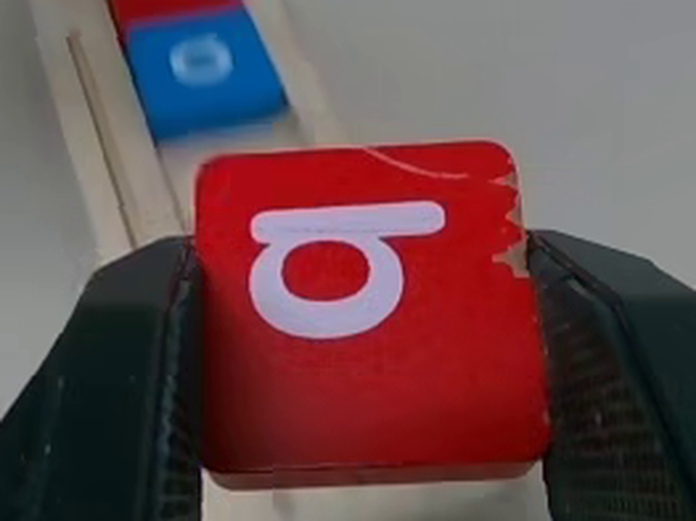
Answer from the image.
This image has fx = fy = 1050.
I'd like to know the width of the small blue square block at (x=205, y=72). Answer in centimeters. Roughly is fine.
The real width of the small blue square block at (x=205, y=72) is roughly 3 centimeters.
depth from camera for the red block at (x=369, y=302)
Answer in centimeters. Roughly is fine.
The distance between the lens and the red block at (x=369, y=302) is 9 centimeters.
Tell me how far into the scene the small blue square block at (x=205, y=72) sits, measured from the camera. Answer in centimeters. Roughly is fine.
The camera sees the small blue square block at (x=205, y=72) at a depth of 25 centimeters.
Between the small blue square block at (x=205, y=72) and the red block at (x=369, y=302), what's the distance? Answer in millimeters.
The segment joining the small blue square block at (x=205, y=72) and the red block at (x=369, y=302) has a length of 160 millimeters.
